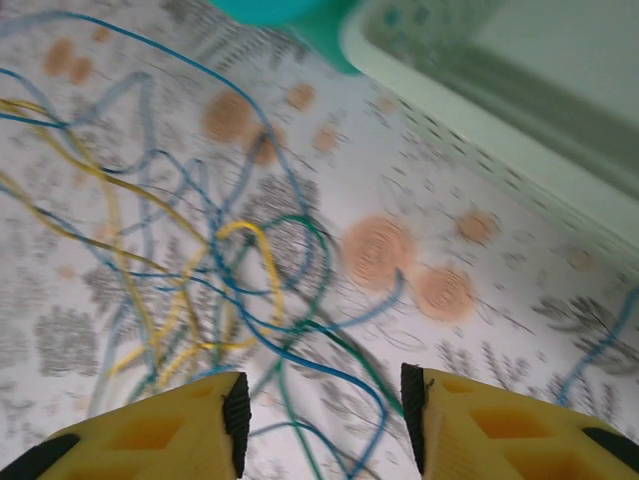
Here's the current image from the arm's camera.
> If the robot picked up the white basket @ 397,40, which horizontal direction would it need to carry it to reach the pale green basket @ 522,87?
Right
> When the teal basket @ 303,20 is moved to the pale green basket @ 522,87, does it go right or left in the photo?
Right
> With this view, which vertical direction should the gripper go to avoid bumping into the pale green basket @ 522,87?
Down
